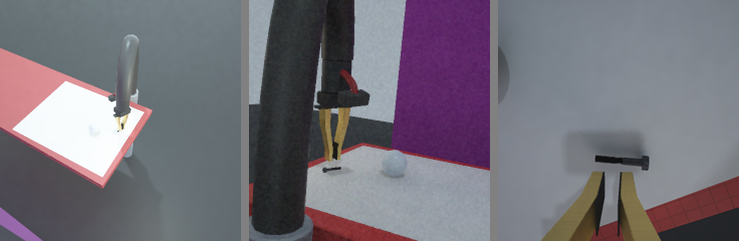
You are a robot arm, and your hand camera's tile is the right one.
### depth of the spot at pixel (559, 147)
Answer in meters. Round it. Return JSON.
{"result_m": 0.17}

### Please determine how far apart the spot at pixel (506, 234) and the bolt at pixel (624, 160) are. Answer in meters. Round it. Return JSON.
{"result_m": 0.14}

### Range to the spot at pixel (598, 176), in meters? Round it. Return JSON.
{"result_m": 0.14}

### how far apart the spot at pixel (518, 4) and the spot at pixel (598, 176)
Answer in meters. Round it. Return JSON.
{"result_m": 0.13}

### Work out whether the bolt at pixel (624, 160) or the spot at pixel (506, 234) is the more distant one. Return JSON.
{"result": "spot at pixel (506, 234)"}

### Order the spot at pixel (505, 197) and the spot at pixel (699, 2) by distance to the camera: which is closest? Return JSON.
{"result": "spot at pixel (699, 2)"}

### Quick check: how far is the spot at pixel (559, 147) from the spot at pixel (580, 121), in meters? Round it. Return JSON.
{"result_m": 0.03}

